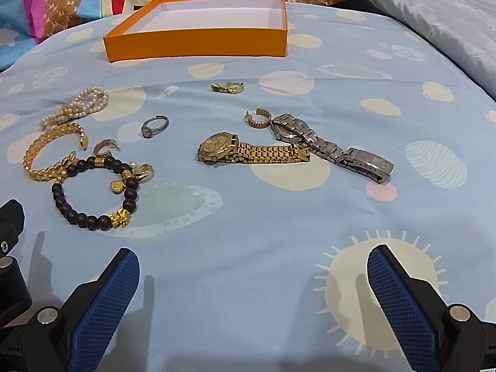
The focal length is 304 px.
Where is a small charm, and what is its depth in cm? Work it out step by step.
Location: (228, 86)
Endpoints: (210, 87), (244, 87)
Apparent size = 244 - 210 = 34 px
Actual size ~ 2.9 cm
Depth = focal length * actual size / apparent size = 304 * 2.9 / 34 = 25.9 cm
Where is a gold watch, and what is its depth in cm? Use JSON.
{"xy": [249, 148], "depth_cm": 19.3}
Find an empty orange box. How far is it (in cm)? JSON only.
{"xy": [199, 29], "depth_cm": 28.5}
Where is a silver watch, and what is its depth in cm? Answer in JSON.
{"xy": [330, 146], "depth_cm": 19.3}
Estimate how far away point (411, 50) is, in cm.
33.7
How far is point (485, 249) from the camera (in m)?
0.14
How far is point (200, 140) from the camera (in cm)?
20.5
